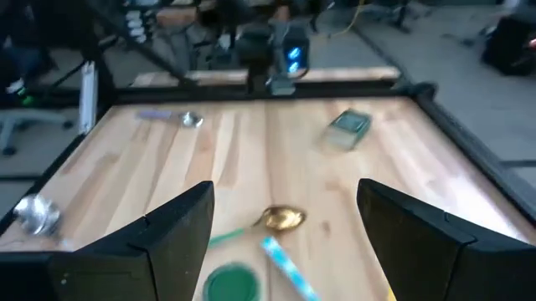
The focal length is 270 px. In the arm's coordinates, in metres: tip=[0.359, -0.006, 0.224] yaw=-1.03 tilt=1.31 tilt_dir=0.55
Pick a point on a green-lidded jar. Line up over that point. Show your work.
Green-lidded jar: pixel (231, 283)
Going straight down, the gripper lands: below the picture
Gap right in the picture ~ -0.045 m
Gap up in the picture ~ 0.033 m
Picture right, in the arm's axes = (cos(yaw), sin(yaw)) = (cos(-1.03), sin(-1.03)) = (0.515, -0.857)
Picture up, in the arm's axes = (-sin(yaw), cos(yaw)) = (0.857, 0.515)
Move = gap right * picture right + gap up * picture up = -0.045 * (0.515, -0.857) + 0.033 * (0.857, 0.515) = (0.005, 0.056) m
New position = tip + move = (0.359, -0.006) + (0.005, 0.056) = (0.364, 0.050) m
Length of the move = sqrt(0.005**2 + 0.056**2) = 0.056 m
Lined up to begin with (within 0.02 m)? 0.056 >= 0.02, so no
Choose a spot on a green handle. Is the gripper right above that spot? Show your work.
Green handle: pixel (219, 239)
Going straight down, the gripper lands: below the picture
Gap right in the picture ~ -0.086 m
Gap up in the picture ~ 0.146 m
Picture right, in the arm's axes = (cos(yaw), sin(yaw)) = (cos(-1.03), sin(-1.03)) = (0.515, -0.857)
Picture up, in the arm's axes = (-sin(yaw), cos(yaw)) = (0.857, 0.515)
Move = gap right * picture right + gap up * picture up = -0.086 * (0.515, -0.857) + 0.146 * (0.857, 0.515) = (0.081, 0.149) m
New position = tip + move = (0.359, -0.006) + (0.081, 0.149) = (0.440, 0.143) m
Length of the move = sqrt(0.081**2 + 0.149**2) = 0.170 m
Lined up (within 0.02 m)? 0.170 >= 0.02, so no
